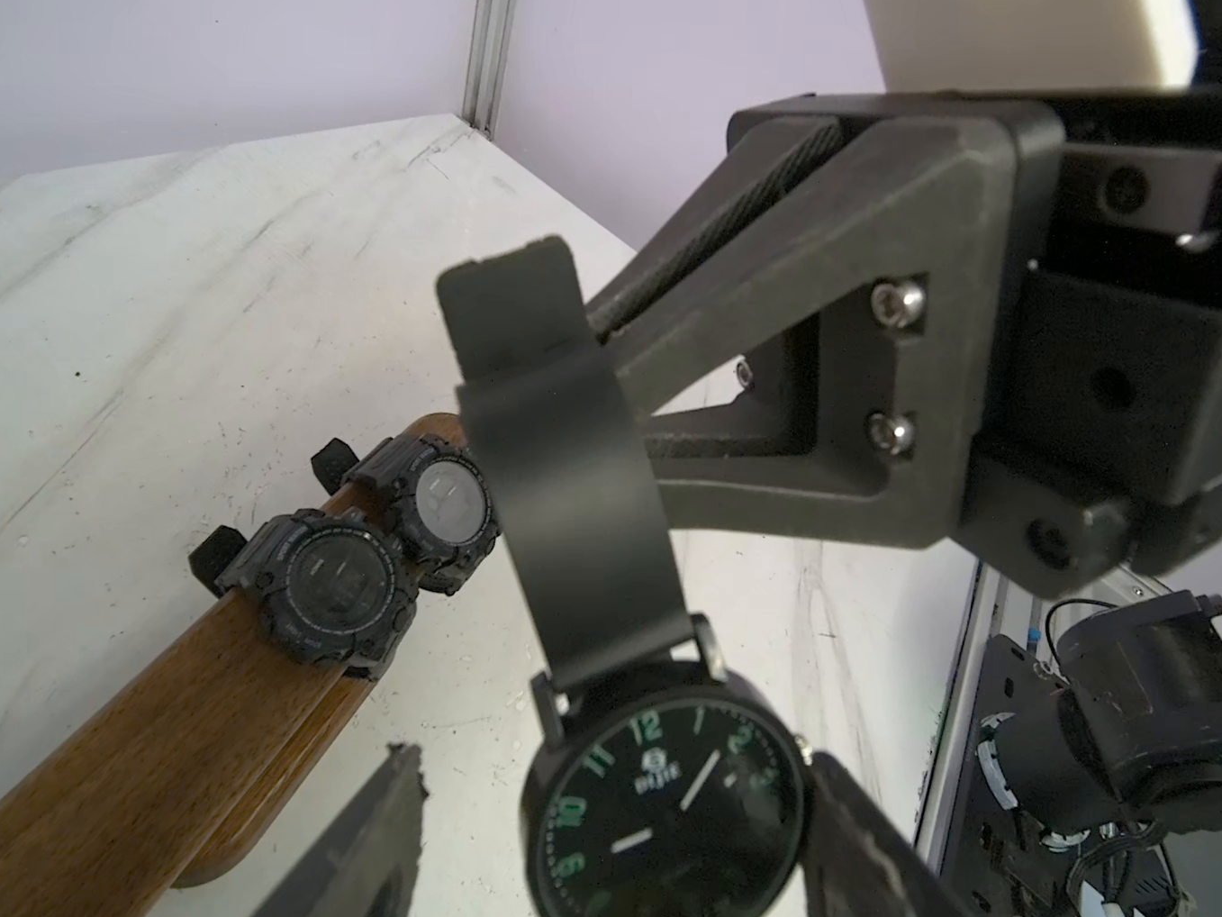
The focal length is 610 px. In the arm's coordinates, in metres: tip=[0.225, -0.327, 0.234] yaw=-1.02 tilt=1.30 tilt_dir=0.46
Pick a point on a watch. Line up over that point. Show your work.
Watch: at (665, 808)
Going straight down, the gripper lands at: (618, 786)
Gap right in the picture ~ 0.001 m
Gap up in the picture ~ -0.009 m
Picture right, in the arm's axes = (cos(yaw), sin(yaw)) = (cos(-1.02), sin(-1.02)) = (0.523, -0.852)
Picture up, in the arm's axes = (-sin(yaw), cos(yaw)) = (0.852, 0.523)
Move = gap right * picture right + gap up * picture up = 0.001 * (0.523, -0.852) + (-0.009) * (0.852, 0.523) = (-0.007, -0.006) m
New position = tip + move = (0.225, -0.327) + (-0.007, -0.006) = (0.218, -0.333) m
Distance to move = sqrt((-0.007)**2 + (-0.006)**2) = 0.009 m
Lined up before moving (within 0.02 m)? 0.009 < 0.02, so yes
